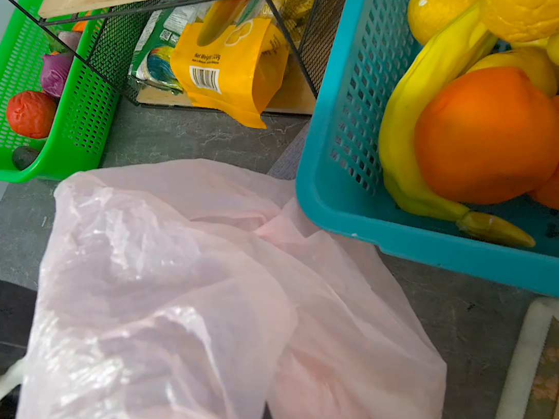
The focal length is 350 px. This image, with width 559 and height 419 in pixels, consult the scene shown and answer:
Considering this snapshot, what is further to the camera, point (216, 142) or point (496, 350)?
point (216, 142)

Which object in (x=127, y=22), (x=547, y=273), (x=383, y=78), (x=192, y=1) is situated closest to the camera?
(x=547, y=273)

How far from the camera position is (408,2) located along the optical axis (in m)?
0.316

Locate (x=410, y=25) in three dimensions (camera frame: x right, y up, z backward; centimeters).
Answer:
(10.9, 14.7, -31.2)

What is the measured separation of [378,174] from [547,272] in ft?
0.489

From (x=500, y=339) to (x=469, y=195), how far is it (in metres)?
0.105

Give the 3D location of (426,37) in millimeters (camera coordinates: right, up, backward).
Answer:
(117, 132, -300)

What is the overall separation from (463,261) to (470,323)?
107 mm

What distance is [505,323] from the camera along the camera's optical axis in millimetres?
262

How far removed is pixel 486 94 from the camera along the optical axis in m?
0.207

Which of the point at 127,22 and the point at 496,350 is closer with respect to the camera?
the point at 496,350

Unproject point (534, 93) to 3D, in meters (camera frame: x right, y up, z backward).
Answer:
(0.135, 0.059, -0.205)

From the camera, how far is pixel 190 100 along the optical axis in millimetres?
405

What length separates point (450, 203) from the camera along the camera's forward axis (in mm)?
255

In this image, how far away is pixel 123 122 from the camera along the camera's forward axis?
499 millimetres

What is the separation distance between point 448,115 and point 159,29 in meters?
0.362

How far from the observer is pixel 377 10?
276 millimetres

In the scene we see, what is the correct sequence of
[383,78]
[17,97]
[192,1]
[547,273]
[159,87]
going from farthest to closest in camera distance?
[17,97], [159,87], [383,78], [192,1], [547,273]

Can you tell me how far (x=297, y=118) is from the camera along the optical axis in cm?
37.8

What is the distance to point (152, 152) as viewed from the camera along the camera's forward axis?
1.496ft

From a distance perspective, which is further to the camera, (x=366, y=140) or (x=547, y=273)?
(x=366, y=140)

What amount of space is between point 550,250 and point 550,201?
4.8 centimetres

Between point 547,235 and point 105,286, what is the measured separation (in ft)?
0.953
